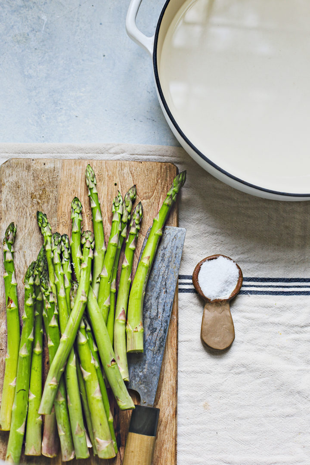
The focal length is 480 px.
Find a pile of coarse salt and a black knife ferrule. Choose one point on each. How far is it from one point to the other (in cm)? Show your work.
Pile of coarse salt: pixel (218, 277), depth ≈ 44.8 cm
Black knife ferrule: pixel (144, 420), depth ≈ 40.8 cm
Offset across the image ≈ 13.5 cm
Depth offset = 44.8 − 40.8 = 4.0 cm
Straight-line distance = √(offset across the image² + depth offset²) = √(13.5² + 4.0²) = 14.1 cm
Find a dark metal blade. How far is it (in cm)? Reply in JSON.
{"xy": [156, 314], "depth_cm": 43.3}
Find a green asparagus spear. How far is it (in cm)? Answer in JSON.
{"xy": [72, 302], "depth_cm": 42.0}
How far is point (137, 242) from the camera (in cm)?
45.1
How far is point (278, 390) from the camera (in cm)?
44.8
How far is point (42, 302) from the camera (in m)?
0.425
